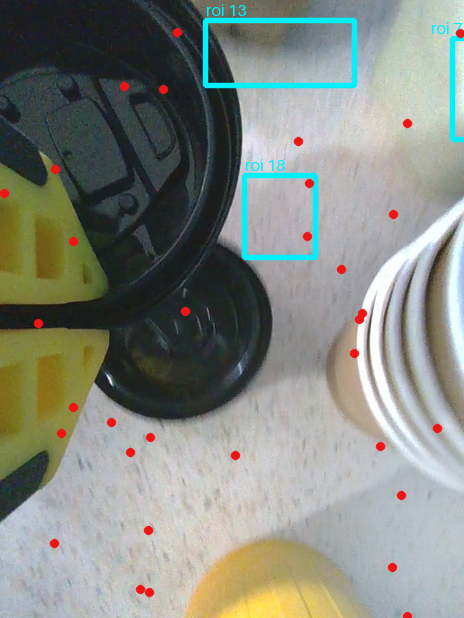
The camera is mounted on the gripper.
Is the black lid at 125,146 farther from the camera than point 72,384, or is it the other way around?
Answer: The black lid at 125,146.
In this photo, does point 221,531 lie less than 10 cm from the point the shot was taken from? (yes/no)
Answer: No.
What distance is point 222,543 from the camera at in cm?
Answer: ~18.9 cm.
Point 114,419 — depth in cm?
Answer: ~20.2 cm.
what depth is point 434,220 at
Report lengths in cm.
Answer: ~23.8 cm.
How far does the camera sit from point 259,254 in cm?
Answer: ~22.8 cm.
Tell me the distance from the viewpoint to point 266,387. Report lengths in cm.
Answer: ~20.9 cm.
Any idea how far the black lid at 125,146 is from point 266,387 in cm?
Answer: ~14.8 cm.
